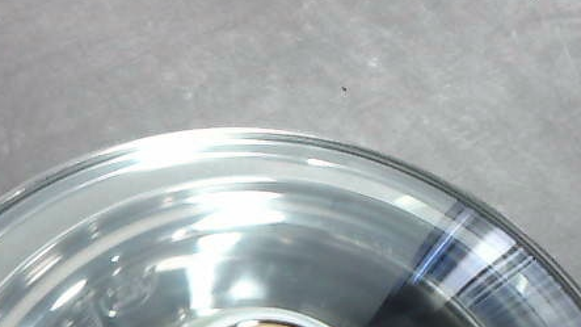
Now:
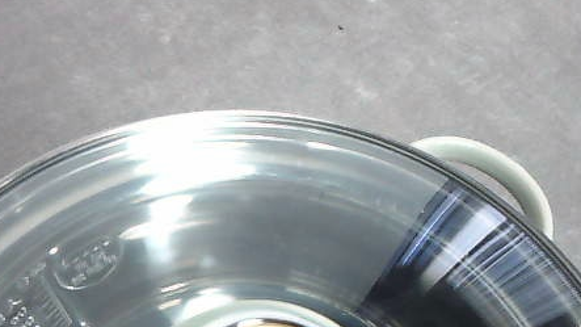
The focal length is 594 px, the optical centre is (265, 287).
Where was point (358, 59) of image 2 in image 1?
[360, 117]
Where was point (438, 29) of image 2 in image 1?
[432, 91]
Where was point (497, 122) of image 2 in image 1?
[485, 175]
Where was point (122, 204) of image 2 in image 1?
[164, 241]
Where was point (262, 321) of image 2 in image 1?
moved
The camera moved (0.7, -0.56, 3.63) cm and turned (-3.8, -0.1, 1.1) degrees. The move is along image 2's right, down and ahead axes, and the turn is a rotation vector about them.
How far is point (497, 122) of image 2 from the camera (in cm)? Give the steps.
In image 1: (485, 175)
Lens distortion: small
Without the rotation = (485, 175) rotated by (3.8, 0.1, -1.1) degrees = (487, 129)
Shift in x = 487 - 497 = -10 px
Pixels from centre = 487 - 265 = 222 px
Depth = (focal length × move right - pixels from centre × move ahead) / shift = (594 × 0.7 - 222 × 3.63) / (-10) = (415.8 - 805.86) / (-10) = -390.06 / (-10) = 39.0 cm
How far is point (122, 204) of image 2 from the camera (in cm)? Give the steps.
In image 1: (164, 241)
Lens distortion: small
Without the rotation = (164, 241) rotated by (3.8, 0.1, -1.1) degrees = (163, 203)
Shift in x = 163 - 122 = 41 px
Pixels from centre = 163 - 265 = -102 px
Depth = (focal length × move right - pixels from centre × move ahead) / shift = (594 × 0.7 - (-102) × 3.63) / 41 = (415.8 - (-370.26)) / 41 = 786.06 / 41 = 19.2 cm
